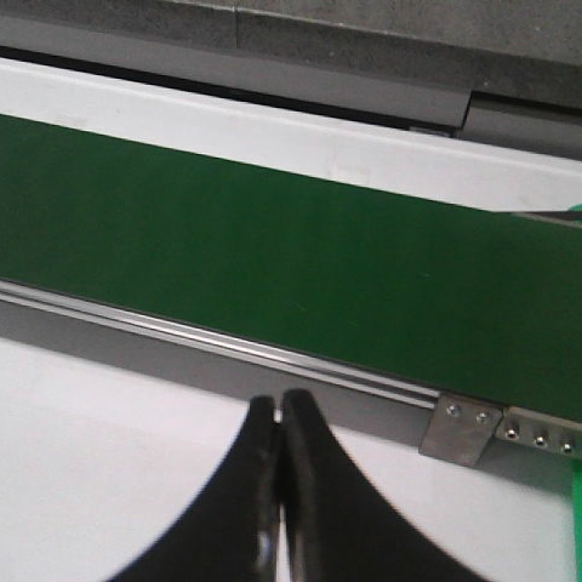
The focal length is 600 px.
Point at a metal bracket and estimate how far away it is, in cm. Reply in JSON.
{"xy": [462, 427], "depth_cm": 33.7}
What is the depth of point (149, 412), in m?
0.386
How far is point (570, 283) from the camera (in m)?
0.374
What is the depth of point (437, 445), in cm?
35.8
